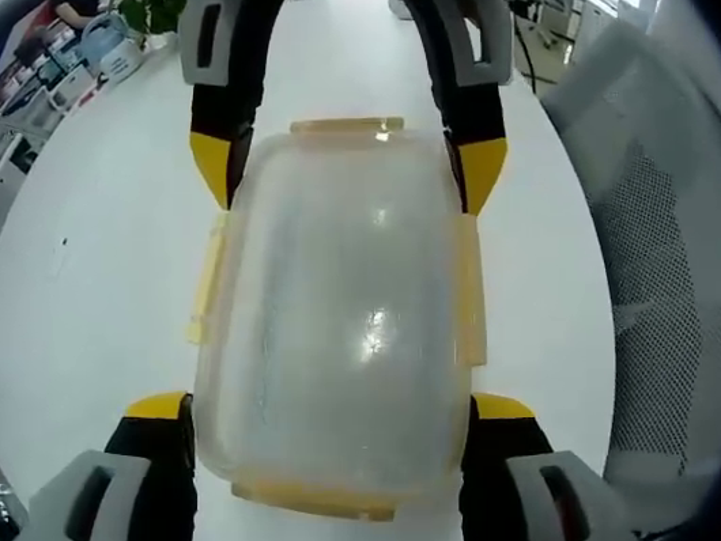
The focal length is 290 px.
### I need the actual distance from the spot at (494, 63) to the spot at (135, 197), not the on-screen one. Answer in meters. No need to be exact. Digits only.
0.33

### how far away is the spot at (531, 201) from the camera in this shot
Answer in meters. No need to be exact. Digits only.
0.20

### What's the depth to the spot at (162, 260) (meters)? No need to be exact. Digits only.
0.20

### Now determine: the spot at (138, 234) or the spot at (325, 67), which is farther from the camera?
spot at (325, 67)

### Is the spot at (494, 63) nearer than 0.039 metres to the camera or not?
No

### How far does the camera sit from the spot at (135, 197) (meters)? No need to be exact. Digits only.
0.23

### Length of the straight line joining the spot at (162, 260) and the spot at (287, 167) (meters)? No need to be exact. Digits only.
0.13

